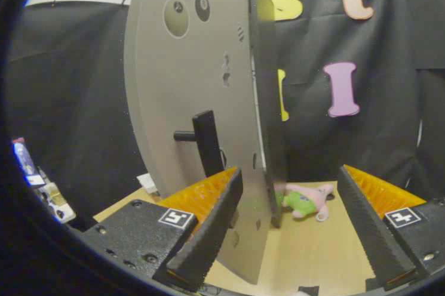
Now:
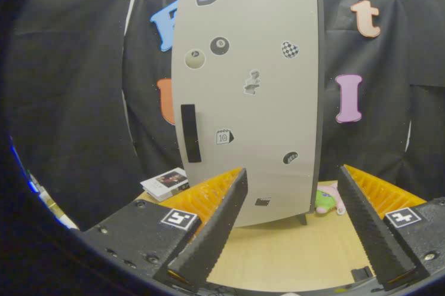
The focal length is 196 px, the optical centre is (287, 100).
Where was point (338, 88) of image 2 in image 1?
[328, 78]
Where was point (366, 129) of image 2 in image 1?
[368, 124]
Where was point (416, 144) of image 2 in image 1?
[428, 138]
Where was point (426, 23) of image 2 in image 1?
out of view
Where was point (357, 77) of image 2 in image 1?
[349, 65]
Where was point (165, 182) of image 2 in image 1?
[153, 178]
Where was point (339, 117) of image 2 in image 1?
[332, 111]
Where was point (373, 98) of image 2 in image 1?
[373, 88]
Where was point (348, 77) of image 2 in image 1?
[338, 65]
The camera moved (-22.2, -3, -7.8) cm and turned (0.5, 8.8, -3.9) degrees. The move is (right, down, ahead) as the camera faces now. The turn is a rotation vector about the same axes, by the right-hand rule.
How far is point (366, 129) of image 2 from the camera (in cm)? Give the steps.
In image 1: (368, 124)
Lens distortion: too large to triangulate
Depth: about 116.9 cm
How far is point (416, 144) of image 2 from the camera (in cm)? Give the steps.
In image 1: (428, 138)
Lens distortion: too large to triangulate
Depth: about 107.7 cm
